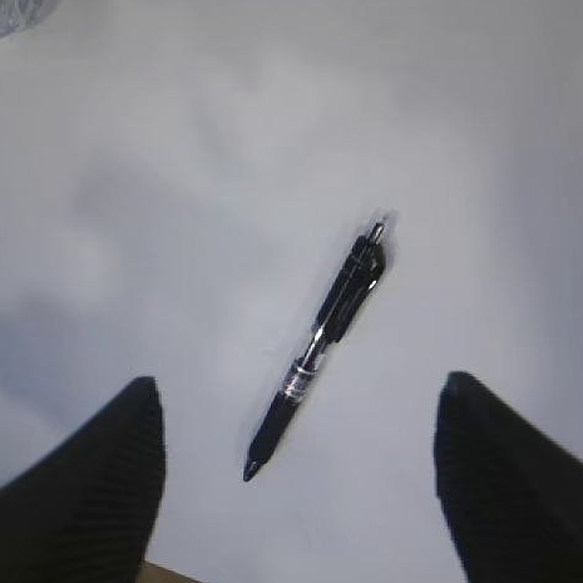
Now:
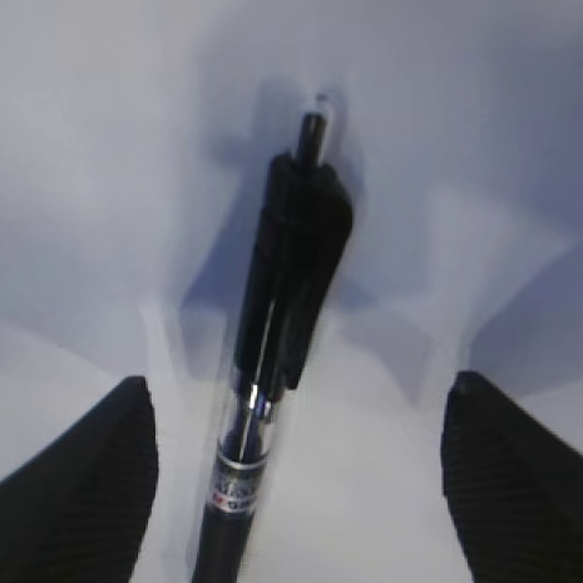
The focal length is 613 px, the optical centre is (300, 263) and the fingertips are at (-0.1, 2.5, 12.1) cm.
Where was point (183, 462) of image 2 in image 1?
[273, 369]
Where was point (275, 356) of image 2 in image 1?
[335, 318]
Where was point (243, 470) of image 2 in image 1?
[303, 373]
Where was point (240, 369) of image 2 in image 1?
[318, 316]
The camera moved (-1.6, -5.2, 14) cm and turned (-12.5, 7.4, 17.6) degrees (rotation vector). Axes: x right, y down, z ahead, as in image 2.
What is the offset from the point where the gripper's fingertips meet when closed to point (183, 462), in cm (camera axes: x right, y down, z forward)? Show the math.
In image 1: (273, 369)
Lens distortion: small
With the camera's turn undone = (273, 369) rotated by (12.5, -7.4, -17.6) degrees = (208, 252)
Parallax in y = 252 − 462 = -210 px
Pixels from centre = 252 − 263 = -11 px
Depth = (focal length × move down − pixels from centre × move ahead) ÷ parallax = (613 × (-5.2) − (-11) × 14) ÷ (-210) = (-3187.6 − (-154)) ÷ (-210) = -3033.6 ÷ (-210) = 14.4 cm
Right of the camera = (x − centre x) × depth ÷ focal length = (183 − 300) × 14.4 ÷ 613 = -2.7 cm
Down from the camera = (y − centre y) × depth ÷ focal length = (462 − 263) × 14.4 ÷ 613 = 4.7 cm
Offset = (right, down, depth) − fingertips = (-2.7, 4.7, 14.4) − (-0.1, 2.5, 12.1) = (-2.6, 2.2, 2.3) cm
Between the fingers? no
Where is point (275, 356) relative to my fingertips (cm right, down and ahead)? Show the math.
In image 1: (335, 318)
Lens distortion: small
With the camera's turn undone = (335, 318) rotated by (12.5, -7.4, -17.6) degrees = (251, 185)
Parallax in y = 185 − 356 = -171 px
Pixels from centre = 185 − 263 = -78 px
Depth = (focal length × move down − pixels from centre × move ahead) ÷ parallax = (613 × (-5.2) − (-78) × 14) ÷ (-171) = (-3187.6 − (-1092)) ÷ (-171) = -2095.6 ÷ (-171) = 12.3 cm
Right of the camera = (x − centre x) × depth ÷ focal length = (275 − 300) × 12.3 ÷ 613 = -0.5 cm
Down from the camera = (y − centre y) × depth ÷ focal length = (356 − 263) × 12.3 ÷ 613 = 1.9 cm
Offset = (right, down, depth) − fingertips = (-0.5, 1.9, 12.3) − (-0.1, 2.5, 12.1) = (-0.4, -0.6, 0.2) cm
Between the fingers? yes
